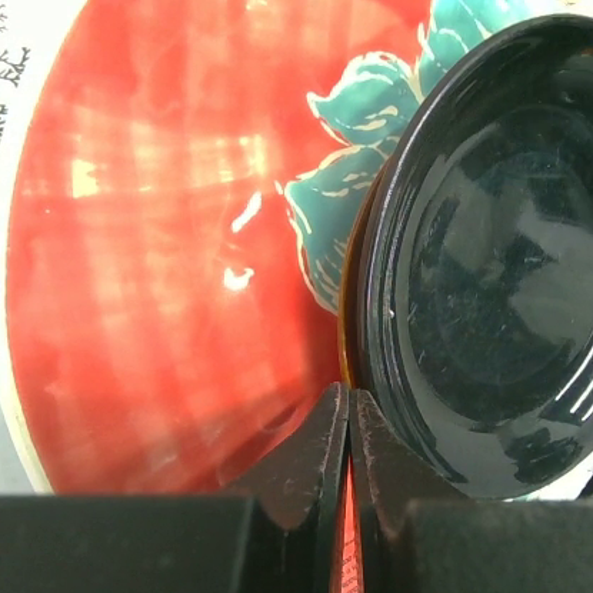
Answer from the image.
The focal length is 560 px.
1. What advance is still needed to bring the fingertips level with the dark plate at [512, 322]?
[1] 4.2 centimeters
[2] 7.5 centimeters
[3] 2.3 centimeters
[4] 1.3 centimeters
1
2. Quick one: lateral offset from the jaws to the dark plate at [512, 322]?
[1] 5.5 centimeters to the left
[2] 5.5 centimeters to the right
2
